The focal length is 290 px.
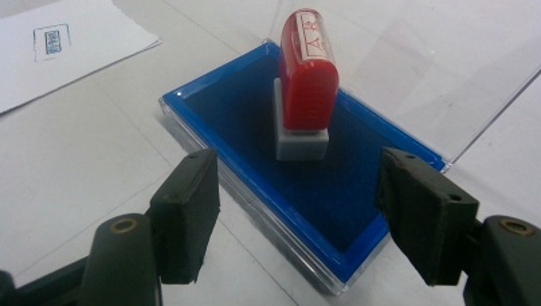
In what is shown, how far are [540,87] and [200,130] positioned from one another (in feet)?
0.788

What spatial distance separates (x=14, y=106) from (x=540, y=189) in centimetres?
30.8

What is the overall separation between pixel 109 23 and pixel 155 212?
227 millimetres

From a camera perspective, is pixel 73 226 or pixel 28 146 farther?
pixel 28 146

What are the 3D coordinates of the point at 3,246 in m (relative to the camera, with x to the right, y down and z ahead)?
(-0.119, 0.042, 0.130)

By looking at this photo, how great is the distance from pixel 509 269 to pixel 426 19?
10.42 inches

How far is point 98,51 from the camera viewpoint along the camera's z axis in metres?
0.211

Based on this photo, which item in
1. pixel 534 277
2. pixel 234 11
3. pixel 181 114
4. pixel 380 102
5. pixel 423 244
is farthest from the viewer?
pixel 234 11

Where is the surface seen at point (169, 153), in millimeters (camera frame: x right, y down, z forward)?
(-56, 0, 162)

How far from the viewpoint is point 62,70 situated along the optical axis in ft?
0.649

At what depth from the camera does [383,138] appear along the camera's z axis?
15.3cm

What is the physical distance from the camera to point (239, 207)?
14.5cm

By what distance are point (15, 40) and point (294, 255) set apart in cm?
25.2

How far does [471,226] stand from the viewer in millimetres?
67

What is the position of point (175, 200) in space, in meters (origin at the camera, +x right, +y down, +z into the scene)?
(-0.022, 0.011, 0.068)

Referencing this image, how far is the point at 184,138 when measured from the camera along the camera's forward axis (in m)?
0.168

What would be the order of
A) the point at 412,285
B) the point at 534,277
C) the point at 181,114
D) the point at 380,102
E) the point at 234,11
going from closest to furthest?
the point at 534,277 → the point at 412,285 → the point at 181,114 → the point at 380,102 → the point at 234,11

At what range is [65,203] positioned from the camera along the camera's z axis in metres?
0.142

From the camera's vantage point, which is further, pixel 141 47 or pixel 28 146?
pixel 141 47

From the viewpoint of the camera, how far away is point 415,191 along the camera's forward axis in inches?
3.03

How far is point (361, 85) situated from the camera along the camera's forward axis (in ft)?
0.661

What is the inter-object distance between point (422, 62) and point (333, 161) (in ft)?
0.438

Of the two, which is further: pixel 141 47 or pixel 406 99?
pixel 141 47
